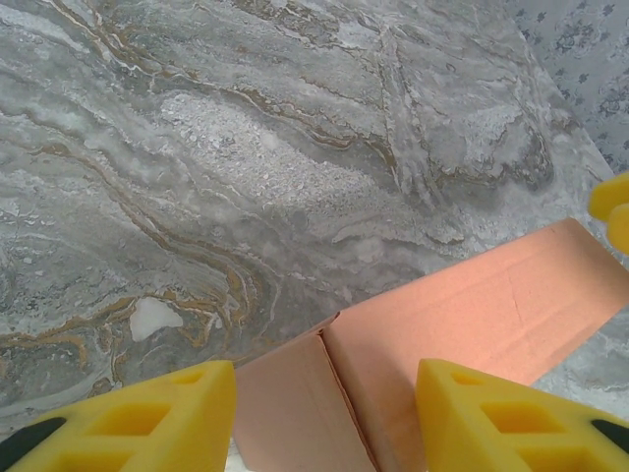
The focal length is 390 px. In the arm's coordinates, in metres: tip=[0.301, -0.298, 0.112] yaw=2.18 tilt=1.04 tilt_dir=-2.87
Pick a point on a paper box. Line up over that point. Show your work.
Paper box: at (326, 403)
Where the gripper would land: (323, 382)
Gap right in the picture: about 0.004 m
Gap up in the picture: about -0.004 m
Picture right, in the arm's axes = (cos(yaw), sin(yaw)) = (cos(2.18), sin(2.18)) = (-0.572, 0.820)
Picture up, in the arm's axes = (-sin(yaw), cos(yaw)) = (-0.820, -0.572)
Move = gap right * picture right + gap up * picture up = 0.004 * (-0.572, 0.820) + (-0.004) * (-0.820, -0.572) = (0.001, 0.006) m
Goal = tip + move = (0.301, -0.298) + (0.001, 0.006) = (0.302, -0.292) m
Length of the move = sqrt(0.001^2 + 0.006^2) = 0.006 m
Already lined up (within 0.02 m)? 0.006 < 0.02, so yes
